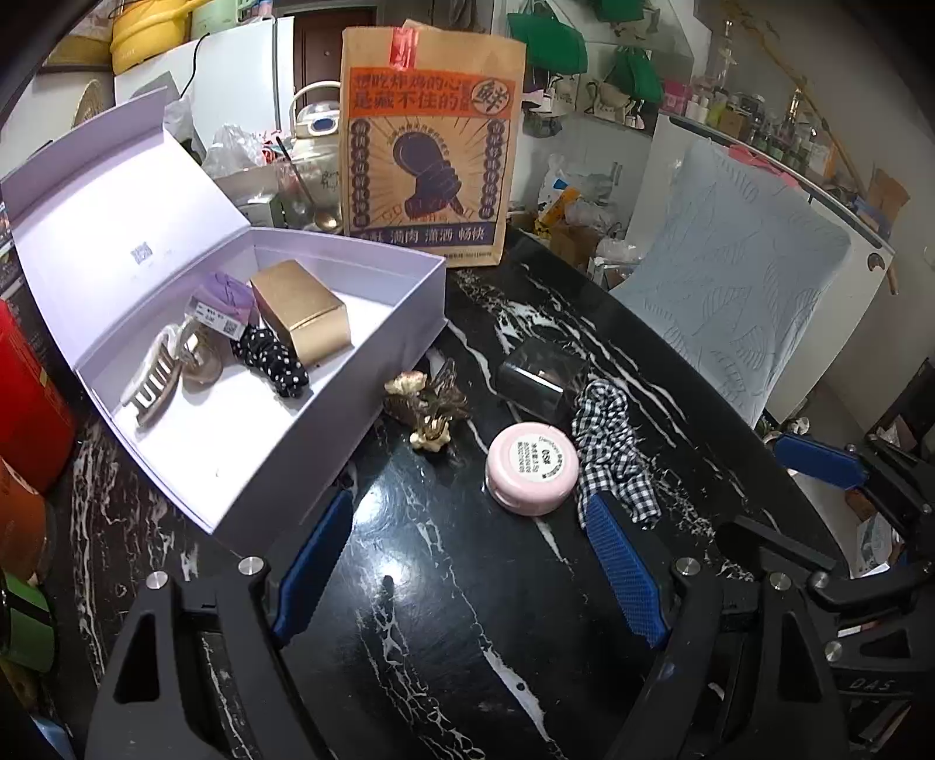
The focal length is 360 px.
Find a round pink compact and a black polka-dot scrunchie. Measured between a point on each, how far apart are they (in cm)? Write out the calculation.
Round pink compact: at (530, 473), depth ≈ 17.5 cm
Black polka-dot scrunchie: at (258, 346), depth ≈ 21.4 cm
Gap across the image ≈ 18.9 cm
Depth gap = 21.4 − 17.5 = 3.9 cm
Distance = √(gap across the image² + depth gap²) = √(18.9² + 3.9²) = 19.3 cm
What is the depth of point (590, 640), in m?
0.138
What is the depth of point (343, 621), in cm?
13.8
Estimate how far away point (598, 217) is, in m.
1.609
